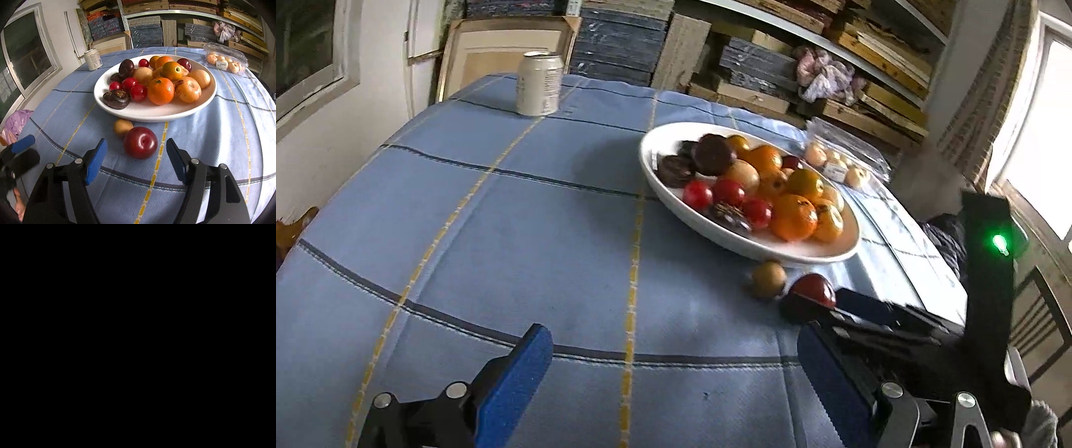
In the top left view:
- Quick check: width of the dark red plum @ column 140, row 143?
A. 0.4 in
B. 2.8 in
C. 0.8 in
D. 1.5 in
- D
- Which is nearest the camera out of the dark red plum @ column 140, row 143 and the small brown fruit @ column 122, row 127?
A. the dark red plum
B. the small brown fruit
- A
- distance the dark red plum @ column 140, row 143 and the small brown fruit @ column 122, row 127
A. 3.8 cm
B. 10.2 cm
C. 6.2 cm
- A
